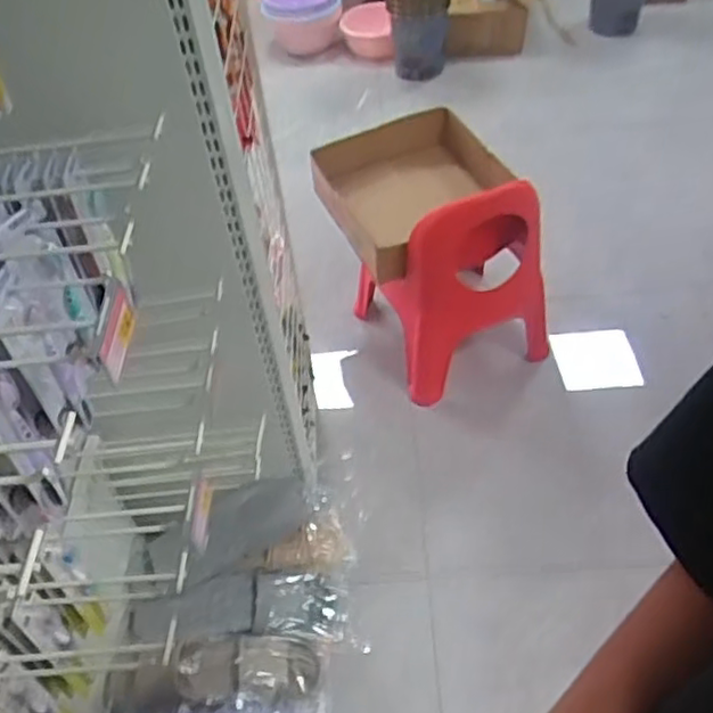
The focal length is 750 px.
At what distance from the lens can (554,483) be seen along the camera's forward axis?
1.724 m

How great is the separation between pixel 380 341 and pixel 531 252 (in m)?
0.430

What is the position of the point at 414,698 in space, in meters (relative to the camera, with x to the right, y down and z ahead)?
(0.114, 0.681, 1.484)

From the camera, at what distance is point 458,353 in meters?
1.838

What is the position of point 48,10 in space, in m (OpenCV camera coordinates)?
(-0.320, -0.359, 0.775)

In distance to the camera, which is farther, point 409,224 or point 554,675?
point 409,224

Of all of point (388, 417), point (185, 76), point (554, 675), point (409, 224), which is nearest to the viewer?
point (185, 76)

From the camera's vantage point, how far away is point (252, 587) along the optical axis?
1.388 meters

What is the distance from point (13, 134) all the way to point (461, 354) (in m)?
1.203

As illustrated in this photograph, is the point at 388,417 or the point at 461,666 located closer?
the point at 461,666

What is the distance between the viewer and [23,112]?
851 millimetres

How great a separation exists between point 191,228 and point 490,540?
1.004m

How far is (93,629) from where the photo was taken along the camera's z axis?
3.071 feet

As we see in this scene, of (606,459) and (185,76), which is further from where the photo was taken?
(606,459)

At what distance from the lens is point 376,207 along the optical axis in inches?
66.80

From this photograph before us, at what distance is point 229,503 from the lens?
4.680ft

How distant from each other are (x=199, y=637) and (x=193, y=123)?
90.1cm

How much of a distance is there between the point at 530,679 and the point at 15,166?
1338mm

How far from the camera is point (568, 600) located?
1583 mm

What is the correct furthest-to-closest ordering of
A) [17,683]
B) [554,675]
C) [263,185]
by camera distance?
[554,675]
[263,185]
[17,683]

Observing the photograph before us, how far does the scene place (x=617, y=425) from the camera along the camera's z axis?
181.6 centimetres

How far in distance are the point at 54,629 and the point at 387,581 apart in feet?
2.861

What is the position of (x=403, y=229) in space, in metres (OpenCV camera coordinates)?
(0.107, -0.288, 1.689)
